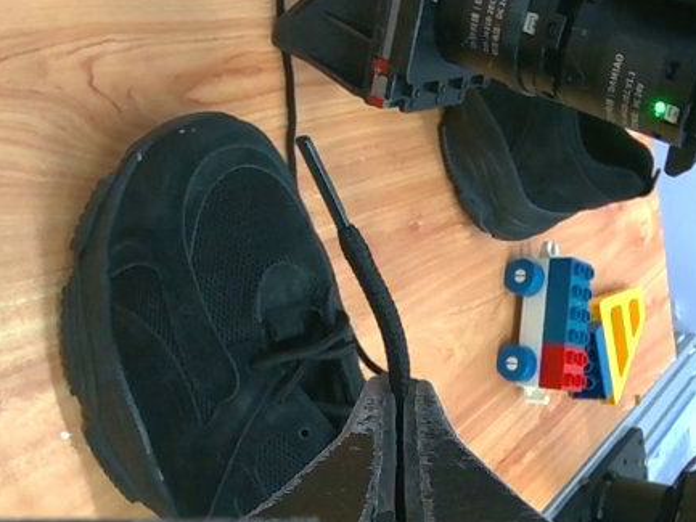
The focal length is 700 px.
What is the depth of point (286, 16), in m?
0.328
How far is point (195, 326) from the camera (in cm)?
25.3
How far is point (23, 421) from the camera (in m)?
0.262
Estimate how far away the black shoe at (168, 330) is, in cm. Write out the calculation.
True size ≈ 10.9 cm
Edge pixels: (64, 364), (334, 277)
Size in pixels = √((334 − 64)² + (364 − 277)²) = 284 px
Distance from the camera = focal length × true size ÷ size in pixels = 700 × 10.9 ÷ 284 = 26.9 cm
